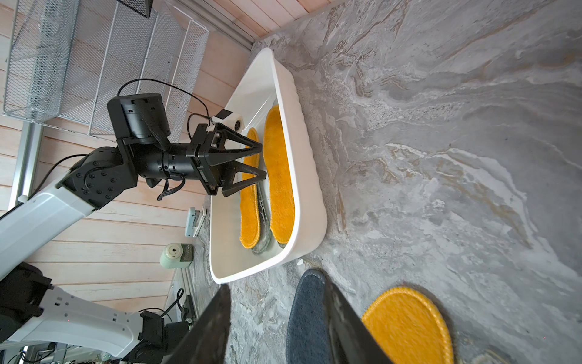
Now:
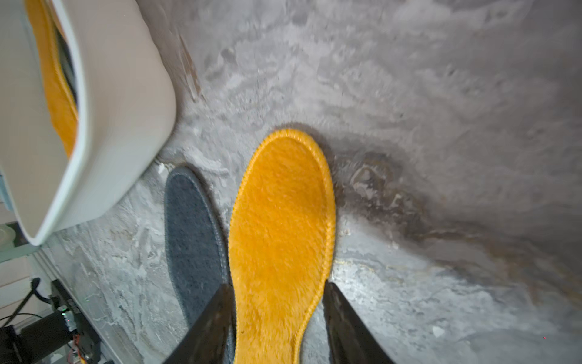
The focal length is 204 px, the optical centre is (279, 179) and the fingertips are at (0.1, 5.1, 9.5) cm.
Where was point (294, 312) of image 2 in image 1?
out of view
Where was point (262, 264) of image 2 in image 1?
out of view
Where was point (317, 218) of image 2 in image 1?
out of view
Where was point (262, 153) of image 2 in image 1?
[390, 298]
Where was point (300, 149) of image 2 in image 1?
[425, 312]
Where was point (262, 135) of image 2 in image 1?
[391, 281]
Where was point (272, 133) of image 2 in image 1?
[400, 286]
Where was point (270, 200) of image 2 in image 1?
[391, 338]
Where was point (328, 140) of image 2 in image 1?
[451, 315]
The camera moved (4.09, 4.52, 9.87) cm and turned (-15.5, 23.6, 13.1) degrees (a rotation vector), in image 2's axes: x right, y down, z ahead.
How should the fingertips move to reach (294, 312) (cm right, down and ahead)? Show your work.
Same point in image 1: out of view, so can't triangulate
Estimated depth ≈ 14.1 cm
Right of the camera ≈ 1.1 cm
Down from the camera ≈ 8.6 cm
Offset = (right, down, depth) - fingertips = (1.1, 8.6, 14.1) - (0.1, 5.1, 9.5) = (1.0, 3.5, 4.6) cm
Between the fingers? no
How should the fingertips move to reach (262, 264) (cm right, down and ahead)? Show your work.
Same point in image 1: out of view, so can't triangulate
Estimated depth ≈ 15.0 cm
Right of the camera ≈ -1.2 cm
Down from the camera ≈ 5.8 cm
Offset = (right, down, depth) - fingertips = (-1.2, 5.8, 15.0) - (0.1, 5.1, 9.5) = (-1.3, 0.7, 5.5) cm
Between the fingers? no
